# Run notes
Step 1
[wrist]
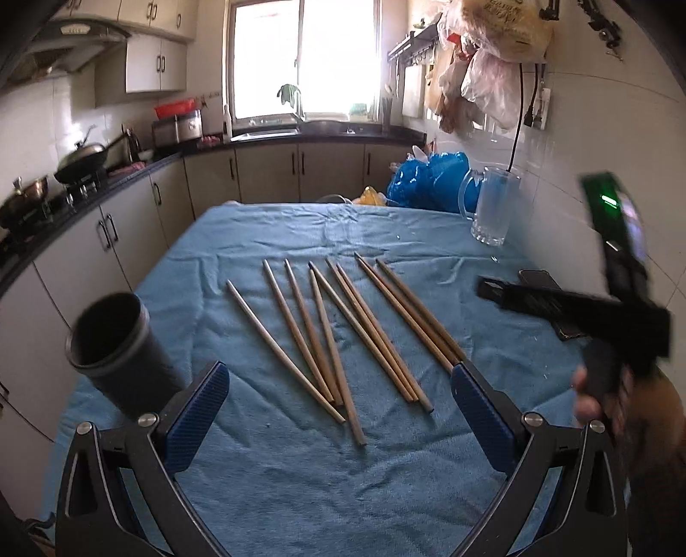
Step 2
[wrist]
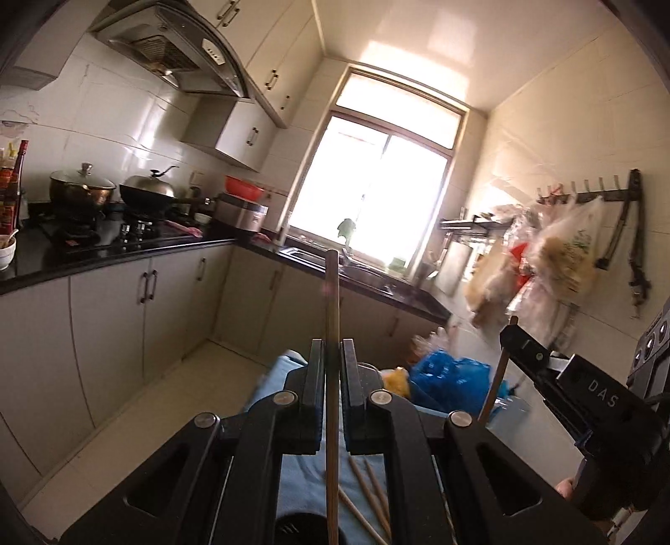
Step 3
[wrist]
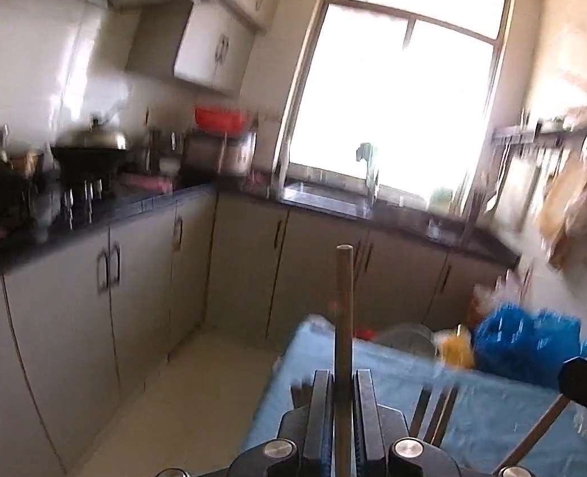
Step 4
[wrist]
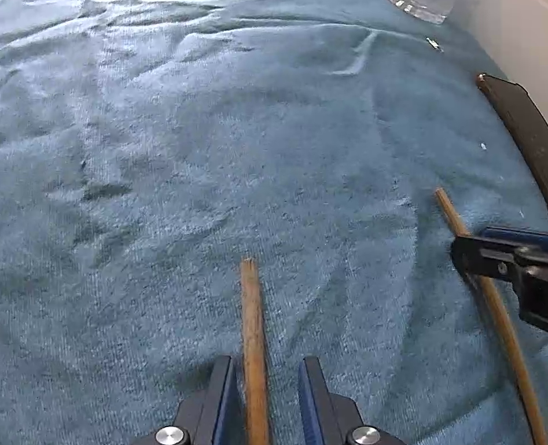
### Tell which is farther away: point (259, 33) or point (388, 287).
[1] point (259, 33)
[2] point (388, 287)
[1]

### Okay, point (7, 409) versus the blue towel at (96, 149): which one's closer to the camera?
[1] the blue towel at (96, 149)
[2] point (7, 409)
[2]

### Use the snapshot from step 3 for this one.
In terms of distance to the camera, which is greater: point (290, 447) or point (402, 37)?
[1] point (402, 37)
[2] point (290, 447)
[1]

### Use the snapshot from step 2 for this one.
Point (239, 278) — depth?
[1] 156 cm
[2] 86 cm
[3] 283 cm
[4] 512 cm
[1]

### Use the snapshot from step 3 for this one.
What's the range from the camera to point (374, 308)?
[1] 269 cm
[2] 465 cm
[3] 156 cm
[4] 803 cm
[3]

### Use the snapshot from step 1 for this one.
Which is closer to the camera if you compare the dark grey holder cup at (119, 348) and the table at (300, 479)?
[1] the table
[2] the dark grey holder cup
[2]

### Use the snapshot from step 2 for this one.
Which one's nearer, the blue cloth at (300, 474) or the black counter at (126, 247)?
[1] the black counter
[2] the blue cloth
[2]

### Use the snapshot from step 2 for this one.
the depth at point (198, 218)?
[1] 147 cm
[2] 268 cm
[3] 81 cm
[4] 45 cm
[1]

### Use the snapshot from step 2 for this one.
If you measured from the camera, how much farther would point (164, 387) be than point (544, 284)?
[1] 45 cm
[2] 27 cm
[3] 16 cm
[1]

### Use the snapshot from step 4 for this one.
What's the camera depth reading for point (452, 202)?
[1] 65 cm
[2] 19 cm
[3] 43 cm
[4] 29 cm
[2]

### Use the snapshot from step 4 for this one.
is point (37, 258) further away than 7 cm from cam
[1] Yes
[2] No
[1]

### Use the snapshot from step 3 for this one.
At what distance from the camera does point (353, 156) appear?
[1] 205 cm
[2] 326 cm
[1]

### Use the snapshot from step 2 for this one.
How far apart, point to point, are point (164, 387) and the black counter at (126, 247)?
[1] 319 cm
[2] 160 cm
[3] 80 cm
[3]

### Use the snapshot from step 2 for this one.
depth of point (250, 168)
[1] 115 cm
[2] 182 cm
[2]

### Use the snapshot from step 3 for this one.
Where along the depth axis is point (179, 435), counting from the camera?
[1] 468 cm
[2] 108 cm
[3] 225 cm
[2]

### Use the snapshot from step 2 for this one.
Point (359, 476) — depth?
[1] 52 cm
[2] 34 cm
[2]

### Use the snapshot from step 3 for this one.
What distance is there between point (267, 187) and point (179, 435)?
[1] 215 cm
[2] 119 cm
[2]

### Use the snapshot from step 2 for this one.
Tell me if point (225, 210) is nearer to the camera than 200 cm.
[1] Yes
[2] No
[1]

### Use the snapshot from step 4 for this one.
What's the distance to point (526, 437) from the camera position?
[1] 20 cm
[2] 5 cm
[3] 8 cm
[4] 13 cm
[4]

